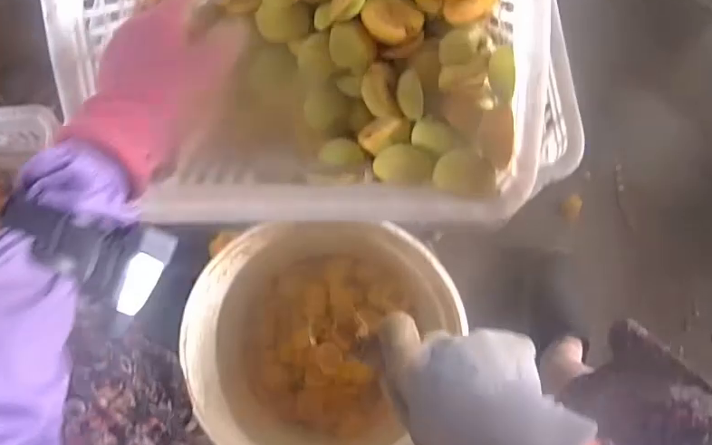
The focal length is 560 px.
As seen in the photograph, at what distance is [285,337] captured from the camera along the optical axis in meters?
0.688

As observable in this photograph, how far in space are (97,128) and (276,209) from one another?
0.164 m

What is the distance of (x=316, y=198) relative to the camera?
432 mm

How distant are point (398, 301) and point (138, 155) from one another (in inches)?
16.44

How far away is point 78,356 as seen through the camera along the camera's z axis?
0.998 feet

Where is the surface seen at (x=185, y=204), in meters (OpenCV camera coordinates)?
(-0.134, -0.014, 0.425)

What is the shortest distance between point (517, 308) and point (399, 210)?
35.9 cm

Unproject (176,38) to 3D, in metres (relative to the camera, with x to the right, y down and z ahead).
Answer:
(-0.114, -0.119, 0.332)

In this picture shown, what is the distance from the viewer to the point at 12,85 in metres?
0.805

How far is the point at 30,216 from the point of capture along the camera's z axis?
25.3cm

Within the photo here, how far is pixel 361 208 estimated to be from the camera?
0.430 m

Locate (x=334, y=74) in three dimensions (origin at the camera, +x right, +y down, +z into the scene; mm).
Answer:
(-17, -128, 473)

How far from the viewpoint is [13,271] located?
23.8 centimetres

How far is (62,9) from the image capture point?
1.149ft

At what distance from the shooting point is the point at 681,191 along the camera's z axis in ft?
2.587
